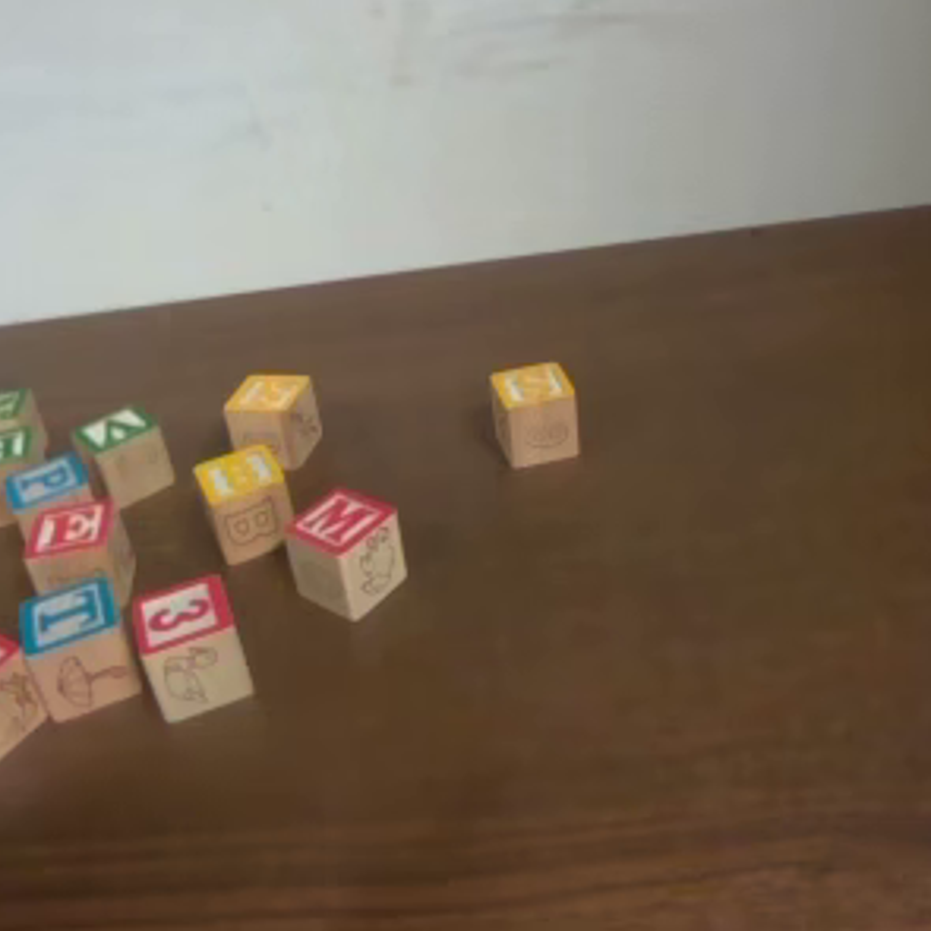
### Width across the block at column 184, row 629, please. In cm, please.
Around 3.0 centimeters across.

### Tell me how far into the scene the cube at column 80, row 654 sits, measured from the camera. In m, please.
About 0.328 meters from the camera.

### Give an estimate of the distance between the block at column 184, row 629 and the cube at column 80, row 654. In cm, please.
They're about 3.5 centimeters apart.

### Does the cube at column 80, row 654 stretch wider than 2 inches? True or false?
false

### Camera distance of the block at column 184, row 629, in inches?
Around 12.9 inches.

